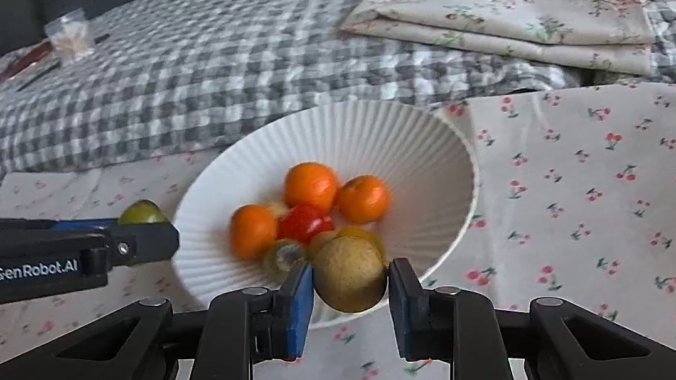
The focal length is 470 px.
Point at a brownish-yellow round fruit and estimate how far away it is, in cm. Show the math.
Location: (351, 274)
Edges: (348, 236), (348, 313)
Apparent size = 313 - 236 = 77 px
Physical size ~ 2.3 cm
Depth = focal length * physical size / apparent size = 470 * 2.3 / 77 = 14.0 cm
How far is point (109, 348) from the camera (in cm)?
7.5
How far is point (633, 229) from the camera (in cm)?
25.9
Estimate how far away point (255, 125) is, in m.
0.438
